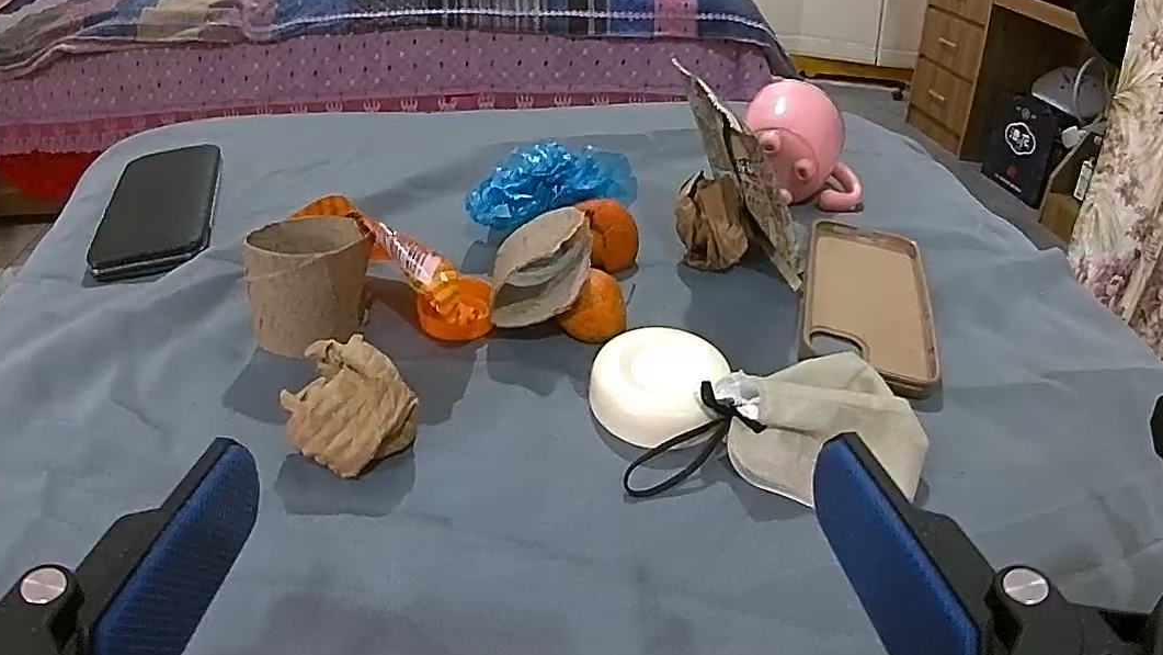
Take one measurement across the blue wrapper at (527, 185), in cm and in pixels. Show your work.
Real size ≈ 10.1 cm
Edges: (466, 200), (628, 162)
Size in the image = sqrt((628 - 466)^2 + (200 - 162)^2) = 166 px
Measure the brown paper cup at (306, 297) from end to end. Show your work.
Real size ≈ 6.1 cm
Edges: (306, 217), (306, 348)
Size in the image = 348 - 217 = 131 px
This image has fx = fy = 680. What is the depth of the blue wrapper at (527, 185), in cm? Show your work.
Depth = focal length * real size / size in the image = 680 * 10.1 / 166 = 41.4 cm
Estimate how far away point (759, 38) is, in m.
1.260
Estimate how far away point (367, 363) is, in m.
0.245
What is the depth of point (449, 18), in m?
1.235
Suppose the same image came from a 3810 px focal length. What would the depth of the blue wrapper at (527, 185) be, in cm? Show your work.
Depth = focal length * real size / size in the image = 3810 * 10.1 / 166 = 231.8 cm
